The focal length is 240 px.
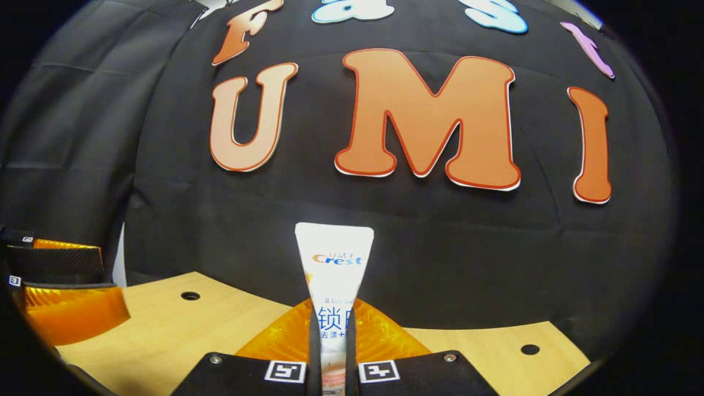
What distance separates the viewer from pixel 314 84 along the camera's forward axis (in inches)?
17.75

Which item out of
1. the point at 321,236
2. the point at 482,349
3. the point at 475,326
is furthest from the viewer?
the point at 475,326

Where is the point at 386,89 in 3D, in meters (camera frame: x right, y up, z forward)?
(0.071, 0.238, 0.405)

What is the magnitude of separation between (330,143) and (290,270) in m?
0.335

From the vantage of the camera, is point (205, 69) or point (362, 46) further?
point (205, 69)

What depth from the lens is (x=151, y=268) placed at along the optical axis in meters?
0.570

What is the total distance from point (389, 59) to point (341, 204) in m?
0.357

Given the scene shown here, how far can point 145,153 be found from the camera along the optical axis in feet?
1.788

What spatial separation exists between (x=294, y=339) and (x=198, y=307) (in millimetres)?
512

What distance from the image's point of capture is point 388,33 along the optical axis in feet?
1.316

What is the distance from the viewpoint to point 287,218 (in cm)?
49.4

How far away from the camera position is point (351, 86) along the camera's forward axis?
1.400 feet

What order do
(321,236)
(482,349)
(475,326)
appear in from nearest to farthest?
(321,236) < (482,349) < (475,326)

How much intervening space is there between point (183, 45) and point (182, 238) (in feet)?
2.835

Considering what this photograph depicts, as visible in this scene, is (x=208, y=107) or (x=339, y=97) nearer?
(x=339, y=97)

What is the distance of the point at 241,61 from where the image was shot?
52.2 centimetres

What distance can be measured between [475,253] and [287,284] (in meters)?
0.428

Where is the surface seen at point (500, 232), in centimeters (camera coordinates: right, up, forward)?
(28.7, -7.4, 37.8)

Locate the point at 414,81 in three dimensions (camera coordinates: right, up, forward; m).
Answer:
(0.126, 0.254, 0.387)

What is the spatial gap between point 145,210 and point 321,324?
0.820 m

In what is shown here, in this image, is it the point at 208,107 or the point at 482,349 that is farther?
the point at 208,107

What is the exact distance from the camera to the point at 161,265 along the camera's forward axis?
0.592m

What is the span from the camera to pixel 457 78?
36.3 cm
